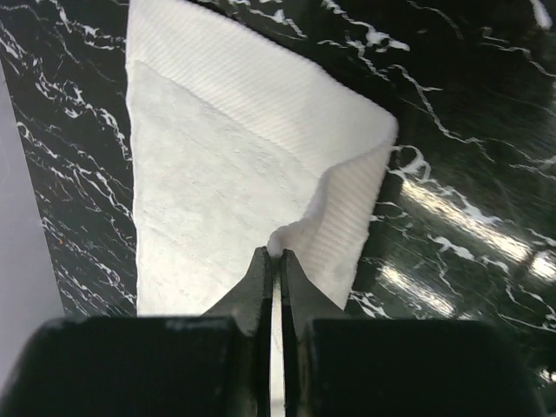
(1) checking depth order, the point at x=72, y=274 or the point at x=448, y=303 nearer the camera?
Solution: point at x=448, y=303
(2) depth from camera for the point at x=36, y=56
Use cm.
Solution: 40.3
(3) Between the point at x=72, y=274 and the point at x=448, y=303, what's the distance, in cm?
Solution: 73.1
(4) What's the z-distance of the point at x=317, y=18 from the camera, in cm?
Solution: 22.3
